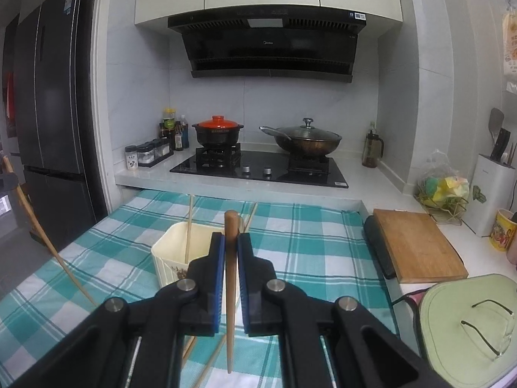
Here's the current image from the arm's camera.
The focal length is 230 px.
(1) After mirroring the image left-to-right, is the cutting board seen at (422, 254) on the right or left side?
A: left
B: right
Solution: A
(2) Compared with panning left, does panning the camera right carry less or more chance of the cutting board seen at (422, 254) blocking the middle of the view?
A: more
B: less
Solution: A
